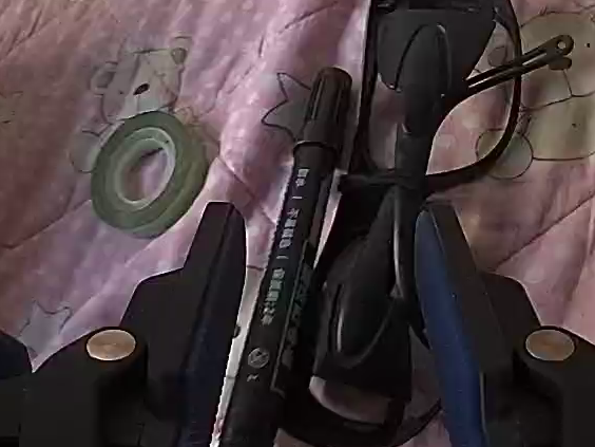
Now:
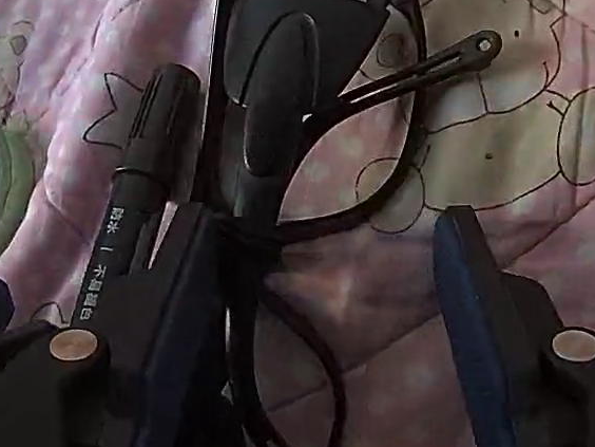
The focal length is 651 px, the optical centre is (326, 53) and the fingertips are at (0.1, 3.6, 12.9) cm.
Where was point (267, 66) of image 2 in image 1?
[413, 61]
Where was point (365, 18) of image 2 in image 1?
[480, 24]
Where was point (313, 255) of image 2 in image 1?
[447, 200]
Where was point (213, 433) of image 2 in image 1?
[389, 325]
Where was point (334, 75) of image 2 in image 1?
[463, 65]
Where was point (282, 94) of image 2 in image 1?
[425, 80]
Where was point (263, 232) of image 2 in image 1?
[417, 180]
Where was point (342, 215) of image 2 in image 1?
[465, 169]
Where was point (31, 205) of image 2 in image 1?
[210, 176]
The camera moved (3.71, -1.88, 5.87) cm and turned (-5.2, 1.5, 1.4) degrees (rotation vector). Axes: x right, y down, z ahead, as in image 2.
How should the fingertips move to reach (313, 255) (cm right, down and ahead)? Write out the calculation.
In image 1: (447, 200)
Lens distortion: small
Corrected for the turn = (447, 200) rotated by (5.2, -1.5, -1.4) degrees = (430, 136)
Parallax in y = 136 - 255 = -119 px
Pixels from centre = 136 - 53 = 83 px
Depth = (focal length × move down - pixels from centre × move ahead) / parallax = (651 × (-1.88) - 83 × 5.87) / (-119) = (-1223.88 - 487.21) / (-119) = -1711.09 / (-119) = 14.4 cm
Right of the camera = (x - centre x) × depth / focal length = (313 - 326) × 14.4 / 651 = -0.3 cm
Down from the camera = (y - centre y) × depth / focal length = (255 - 53) × 14.4 / 651 = 4.5 cm
From the fingertips = (right, down, depth) - fingertips = (-0.3, 4.5, 14.4) - (0.1, 3.6, 12.9) = (-0.4, 0.9, 1.5) cm
Between the fingers? maybe
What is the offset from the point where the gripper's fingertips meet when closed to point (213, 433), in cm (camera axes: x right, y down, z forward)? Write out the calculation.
In image 1: (389, 325)
Lens distortion: too large to triangulate
Depth ≈ 11.5 cm
Right of the camera ≈ -2.3 cm
Down from the camera ≈ 7.7 cm
From the fingertips = (right, down, depth) - fingertips = (-2.3, 7.7, 11.5) - (0.1, 3.6, 12.9) = (-2.4, 4.1, -1.4) cm
Between the fingers? no
